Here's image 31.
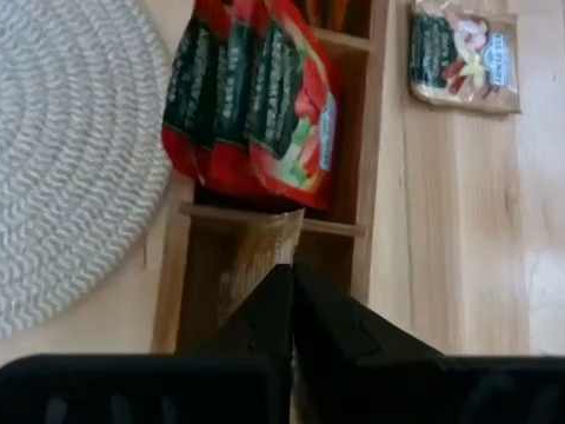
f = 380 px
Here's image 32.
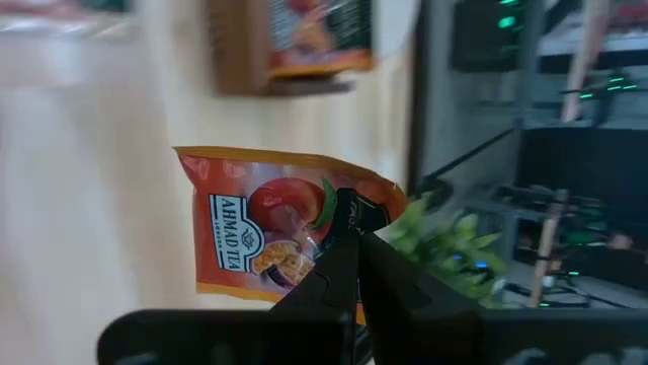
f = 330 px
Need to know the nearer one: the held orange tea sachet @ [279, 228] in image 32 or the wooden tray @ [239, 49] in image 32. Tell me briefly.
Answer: Should be the held orange tea sachet.
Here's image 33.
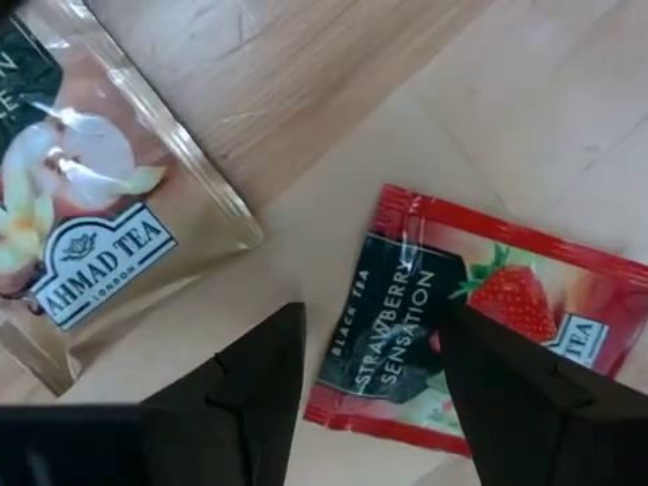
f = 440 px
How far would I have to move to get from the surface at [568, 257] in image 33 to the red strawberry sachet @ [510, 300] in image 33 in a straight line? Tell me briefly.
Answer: Approximately 1.8 cm.
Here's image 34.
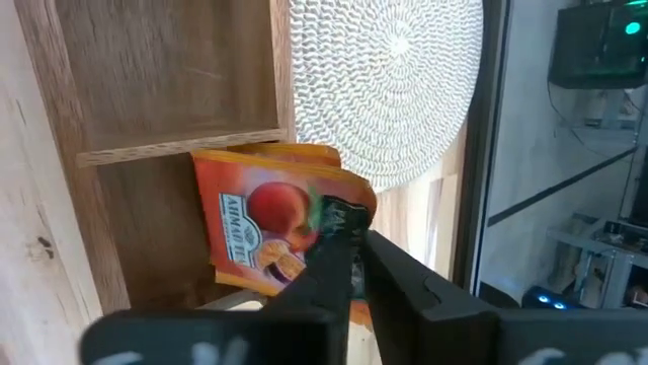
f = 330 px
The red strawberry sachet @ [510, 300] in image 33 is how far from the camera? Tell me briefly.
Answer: The depth is 10.9 cm.
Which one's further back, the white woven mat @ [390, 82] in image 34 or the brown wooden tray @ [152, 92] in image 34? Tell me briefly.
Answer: The white woven mat, it's more distant.
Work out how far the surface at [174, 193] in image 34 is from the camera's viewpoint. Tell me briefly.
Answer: Roughly 15.5 cm from the viewpoint.
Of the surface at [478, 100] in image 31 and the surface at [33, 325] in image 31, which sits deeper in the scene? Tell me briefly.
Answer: The surface at [478, 100] in image 31, it's more distant.
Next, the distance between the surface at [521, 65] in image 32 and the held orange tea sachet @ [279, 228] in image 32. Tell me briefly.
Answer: approx 295.6 cm
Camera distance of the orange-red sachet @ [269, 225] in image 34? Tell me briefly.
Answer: Estimated at 12.3 cm.
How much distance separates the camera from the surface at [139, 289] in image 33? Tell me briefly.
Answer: Roughly 10.2 cm.
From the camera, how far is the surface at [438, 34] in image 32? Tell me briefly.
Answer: Around 237.1 cm.
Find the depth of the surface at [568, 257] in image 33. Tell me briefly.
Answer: It's 10.8 cm away.
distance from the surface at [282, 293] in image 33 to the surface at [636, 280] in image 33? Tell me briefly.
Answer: My estimate is 9.1 cm.
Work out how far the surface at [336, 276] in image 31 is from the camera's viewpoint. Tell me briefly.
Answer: Close to 15.4 cm.
